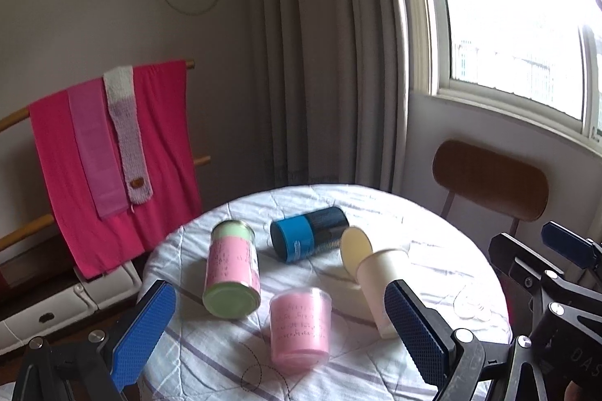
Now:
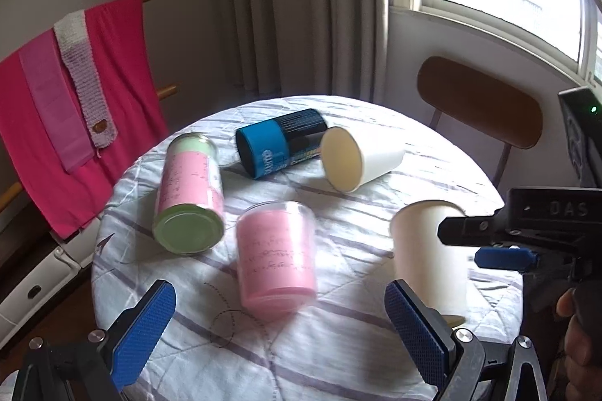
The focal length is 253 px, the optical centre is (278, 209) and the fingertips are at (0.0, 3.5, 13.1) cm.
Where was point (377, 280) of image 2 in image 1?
[377, 349]
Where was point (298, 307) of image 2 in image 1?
[313, 366]
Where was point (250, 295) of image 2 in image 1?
[279, 353]
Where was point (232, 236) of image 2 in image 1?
[265, 309]
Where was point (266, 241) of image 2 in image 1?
[294, 316]
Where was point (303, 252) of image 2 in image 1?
[321, 326]
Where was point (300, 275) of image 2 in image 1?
[317, 341]
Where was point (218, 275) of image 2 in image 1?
[251, 338]
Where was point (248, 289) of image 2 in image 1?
[277, 349]
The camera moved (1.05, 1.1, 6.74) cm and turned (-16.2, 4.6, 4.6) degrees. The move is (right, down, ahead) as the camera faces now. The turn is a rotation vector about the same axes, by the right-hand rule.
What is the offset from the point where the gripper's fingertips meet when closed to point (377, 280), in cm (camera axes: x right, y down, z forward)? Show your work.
In image 1: (377, 349)
Lens distortion: too large to triangulate
Depth ~ 20.1 cm
Right of the camera ~ 8.6 cm
Down from the camera ~ 6.1 cm
From the fingertips = (right, down, depth) - fingertips = (8.6, 6.1, 20.1) - (0.0, 3.5, 13.1) = (8.6, 2.6, 7.0) cm
If I closed now, would that point be between the fingertips? no
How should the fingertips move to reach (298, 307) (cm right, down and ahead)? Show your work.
In image 1: (313, 366)
Lens distortion: too large to triangulate
Depth ~ 18.4 cm
Right of the camera ~ 1.6 cm
Down from the camera ~ 7.5 cm
From the fingertips = (right, down, depth) - fingertips = (1.6, 7.5, 18.4) - (0.0, 3.5, 13.1) = (1.6, 4.0, 5.3) cm
If I closed now, would that point be between the fingertips? no
